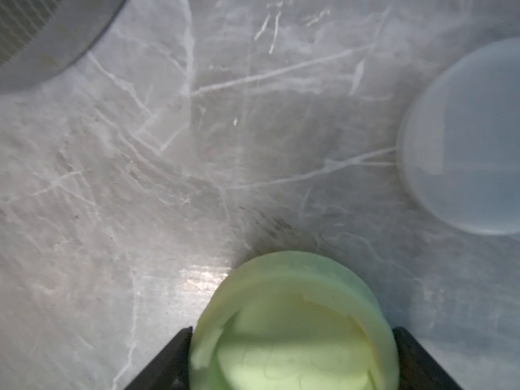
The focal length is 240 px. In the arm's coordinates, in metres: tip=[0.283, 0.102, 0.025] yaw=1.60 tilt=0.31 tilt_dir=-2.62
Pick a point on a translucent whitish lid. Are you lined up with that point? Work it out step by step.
Translucent whitish lid: pixel (507, 135)
Spot straight below the gripper: (294, 341)
Error right in the picture ≈ 0.073 m
Error up in the picture ≈ 0.075 m
Picture right, in the arm's axes = (cos(yaw), sin(yaw)) = (cos(1.60), sin(1.60)) = (-0.029, 1.000)
Picture up, in the arm's axes = (-sin(yaw), cos(yaw)) = (-1.000, -0.029)
Move = error right * picture right + error up * picture up = 0.073 * (-0.029, 1.000) + 0.075 * (-1.000, -0.029) = (-0.077, 0.071) m
Goal = tip + move = (0.283, 0.102) + (-0.077, 0.071) = (0.206, 0.173) m
Distance to move = sqrt((-0.077)^2 + 0.071^2) = 0.105 m
Lined up (within 0.02 m)? 0.105 >= 0.02, so no
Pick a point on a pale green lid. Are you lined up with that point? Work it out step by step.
Pale green lid: pixel (293, 352)
Spot straight below the gripper: (294, 341)
Error right in the picture ≈ 0.001 m
Error up in the picture ≈ 0.003 m
Picture right, in the arm's axes = (cos(yaw), sin(yaw)) = (cos(1.60), sin(1.60)) = (-0.029, 1.000)
Picture up, in the arm's axes = (-sin(yaw), cos(yaw)) = (-1.000, -0.029)
Move = error right * picture right + error up * picture up = 0.001 * (-0.029, 1.000) + 0.003 * (-1.000, -0.029) = (-0.003, 0.001) m
Goal = tip + move = (0.283, 0.102) + (-0.003, 0.001) = (0.280, 0.103) m
Distance to move = sqrt((-0.003)^2 + 0.001^2) = 0.003 m
Lined up (within 0.02 m)? 0.003 < 0.02, so yes
